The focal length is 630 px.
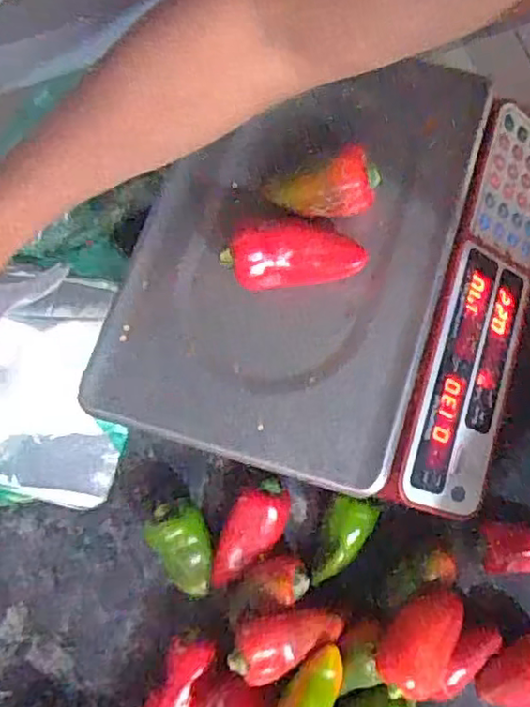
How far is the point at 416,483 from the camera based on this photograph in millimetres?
463

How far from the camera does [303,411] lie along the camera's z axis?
46.0 cm

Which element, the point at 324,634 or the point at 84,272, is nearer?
the point at 324,634

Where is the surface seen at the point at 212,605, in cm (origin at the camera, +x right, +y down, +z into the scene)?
(-3.2, 19.0, 52.8)

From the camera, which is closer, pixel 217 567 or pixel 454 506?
pixel 454 506

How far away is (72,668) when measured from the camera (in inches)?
21.90

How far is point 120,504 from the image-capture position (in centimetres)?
57.3

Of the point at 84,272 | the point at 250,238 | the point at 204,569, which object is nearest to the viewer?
the point at 250,238

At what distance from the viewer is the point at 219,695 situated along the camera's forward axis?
50.0 cm

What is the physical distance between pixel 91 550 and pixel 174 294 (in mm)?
228

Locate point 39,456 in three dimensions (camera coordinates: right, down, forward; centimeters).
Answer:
(-17.8, 8.1, 59.0)

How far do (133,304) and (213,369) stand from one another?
79 mm

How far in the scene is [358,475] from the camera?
1.464 ft

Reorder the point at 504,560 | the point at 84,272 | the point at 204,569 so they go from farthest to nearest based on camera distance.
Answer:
the point at 84,272, the point at 204,569, the point at 504,560

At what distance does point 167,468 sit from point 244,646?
0.513 ft

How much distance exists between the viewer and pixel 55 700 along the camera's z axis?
560mm

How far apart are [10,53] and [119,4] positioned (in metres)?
0.101

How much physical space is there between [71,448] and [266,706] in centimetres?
25.7

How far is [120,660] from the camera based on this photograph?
0.544 metres

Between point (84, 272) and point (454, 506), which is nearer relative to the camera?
point (454, 506)

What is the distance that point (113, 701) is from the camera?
0.534m

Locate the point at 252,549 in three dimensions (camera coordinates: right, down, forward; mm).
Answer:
(-2, 151, 530)

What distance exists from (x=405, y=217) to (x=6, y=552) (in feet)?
1.395
